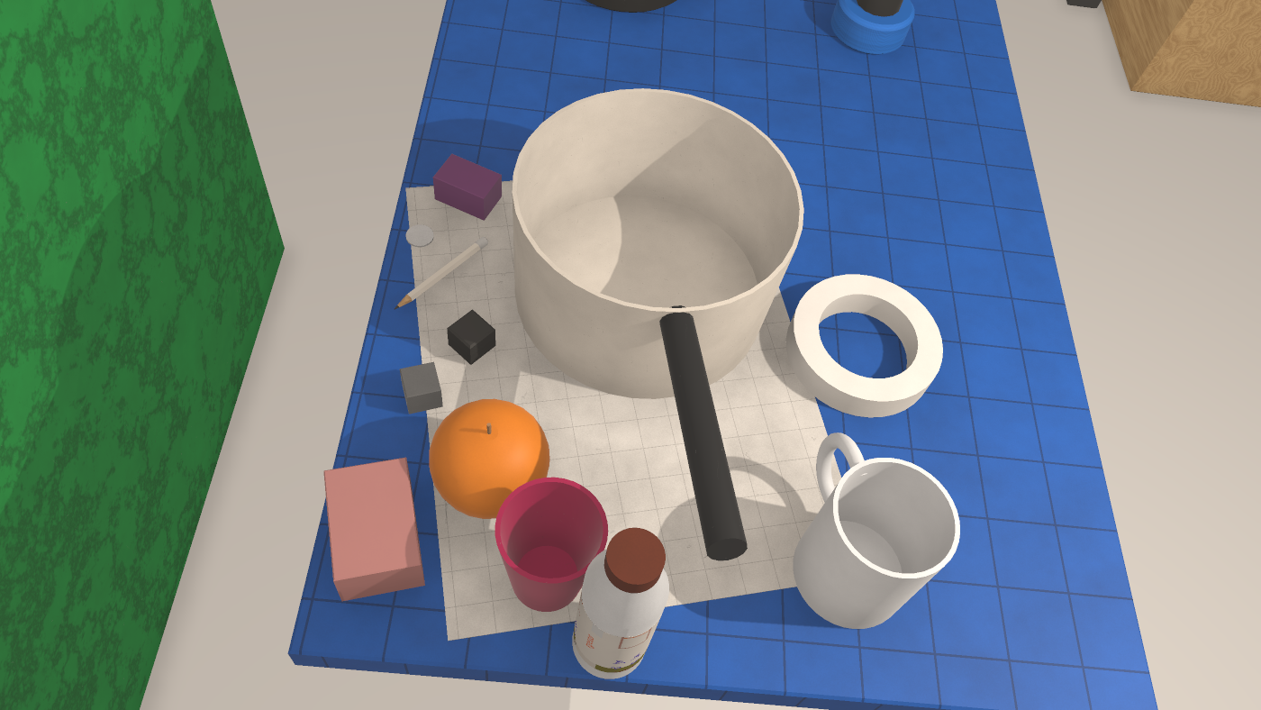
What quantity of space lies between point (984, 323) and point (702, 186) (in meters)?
0.252

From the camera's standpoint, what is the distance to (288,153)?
1773 millimetres

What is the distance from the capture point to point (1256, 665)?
4.754ft

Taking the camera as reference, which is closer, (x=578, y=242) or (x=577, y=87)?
(x=578, y=242)

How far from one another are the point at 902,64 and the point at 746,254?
0.304 meters

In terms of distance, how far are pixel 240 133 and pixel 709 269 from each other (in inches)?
35.71

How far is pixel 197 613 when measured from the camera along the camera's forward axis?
4.343 ft

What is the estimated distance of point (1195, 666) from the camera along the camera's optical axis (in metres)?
1.438

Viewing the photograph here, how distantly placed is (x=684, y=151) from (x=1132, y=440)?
1.220 m

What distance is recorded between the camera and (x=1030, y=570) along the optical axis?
675 millimetres

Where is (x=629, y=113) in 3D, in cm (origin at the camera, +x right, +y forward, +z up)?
(-0.1, 73.6, 18.1)

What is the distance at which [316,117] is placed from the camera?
1827mm

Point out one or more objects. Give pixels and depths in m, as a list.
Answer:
- block (373, 529): 0.600 m
- mug (881, 529): 0.666 m

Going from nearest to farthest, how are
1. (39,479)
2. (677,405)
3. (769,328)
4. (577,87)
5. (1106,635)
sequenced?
(677,405)
(1106,635)
(769,328)
(577,87)
(39,479)

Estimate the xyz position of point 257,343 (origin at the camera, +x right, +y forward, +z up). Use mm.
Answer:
(-591, 1556, 18)

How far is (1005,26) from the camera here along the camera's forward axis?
219.9cm

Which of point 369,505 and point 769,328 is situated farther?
point 769,328

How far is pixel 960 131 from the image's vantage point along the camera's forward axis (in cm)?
90.5
